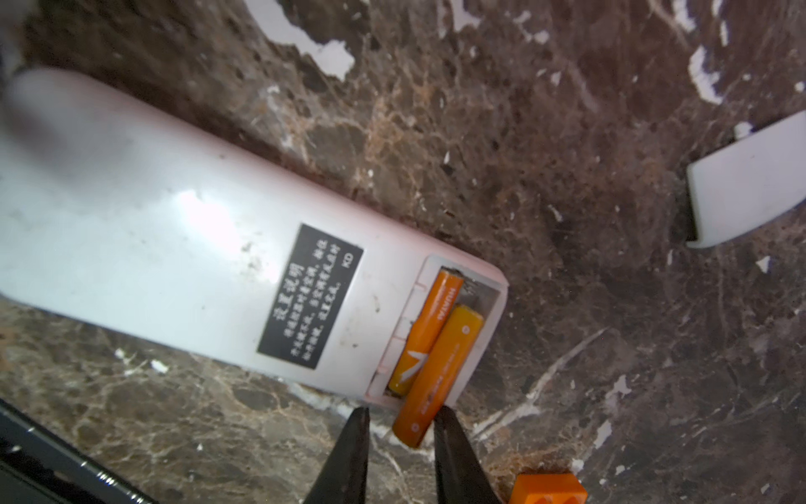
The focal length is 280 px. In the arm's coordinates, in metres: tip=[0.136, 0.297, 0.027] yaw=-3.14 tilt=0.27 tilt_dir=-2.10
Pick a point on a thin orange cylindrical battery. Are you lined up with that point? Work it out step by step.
Thin orange cylindrical battery: at (435, 380)
Going straight down, the gripper lands at: (396, 424)
Error right in the picture ≈ 0.012 m
Error up in the picture ≈ 0.018 m
Picture right, in the arm's axes = (cos(yaw), sin(yaw)) = (cos(-3.14), sin(-3.14)) = (-1.000, -0.002)
Picture up, in the arm's axes = (-sin(yaw), cos(yaw)) = (0.002, -1.000)
Move = error right × picture right + error up × picture up = 0.012 × (-1.000, -0.002) + 0.018 × (0.002, -1.000) = (-0.012, -0.018) m
Goal = tip + move = (0.136, 0.297) + (-0.012, -0.018) = (0.124, 0.279) m
Distance to move = √((-0.012)² + (-0.018)²) = 0.022 m
Lined up (within 0.02 m)? 0.022 ≥ 0.02, so no
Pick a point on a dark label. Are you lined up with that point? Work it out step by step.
Dark label: at (323, 263)
Going straight down, the gripper lands at: (396, 424)
Error right in the picture ≈ -0.020 m
Error up in the picture ≈ 0.053 m
Picture right, in the arm's axes = (cos(yaw), sin(yaw)) = (cos(-3.14), sin(-3.14)) = (-1.000, -0.002)
Picture up, in the arm's axes = (-sin(yaw), cos(yaw)) = (0.002, -1.000)
Move = error right × picture right + error up × picture up = -0.020 × (-1.000, -0.002) + 0.053 × (0.002, -1.000) = (0.020, -0.053) m
Goal = tip + move = (0.136, 0.297) + (0.020, -0.053) = (0.156, 0.244) m
Distance to move = √(0.020² + (-0.053)²) = 0.057 m
Lined up (within 0.02 m)? 0.057 ≥ 0.02, so no
